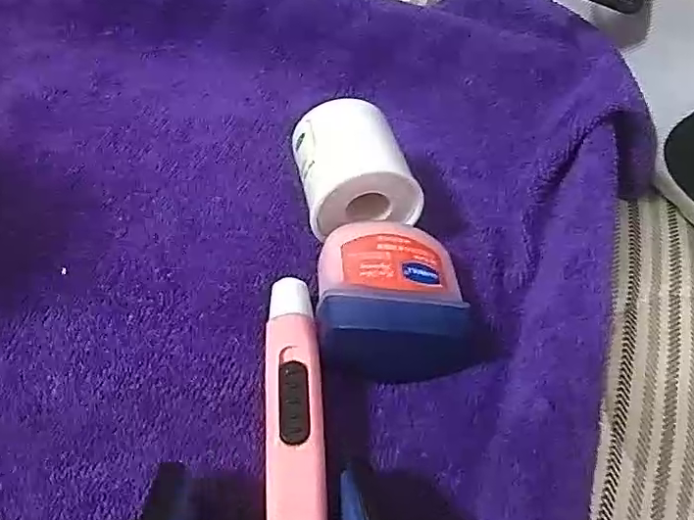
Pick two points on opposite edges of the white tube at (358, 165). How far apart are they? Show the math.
Real size ~ 2.7 cm
Edge pixels: (300, 180), (403, 154)
Apparent size = sqrt((403 - 300)**2 + (180 - 154)**2) = 106 px
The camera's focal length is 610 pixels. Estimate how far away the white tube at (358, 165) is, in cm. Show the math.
Distance = focal length * real size / apparent size = 610 * 2.7 / 106 = 15.5 cm
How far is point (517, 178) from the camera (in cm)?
16.5
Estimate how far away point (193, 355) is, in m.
0.148
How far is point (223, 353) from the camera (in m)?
0.149
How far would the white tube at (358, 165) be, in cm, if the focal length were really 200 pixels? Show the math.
Distance = focal length * real size / apparent size = 200 * 2.7 / 106 = 5.1 cm
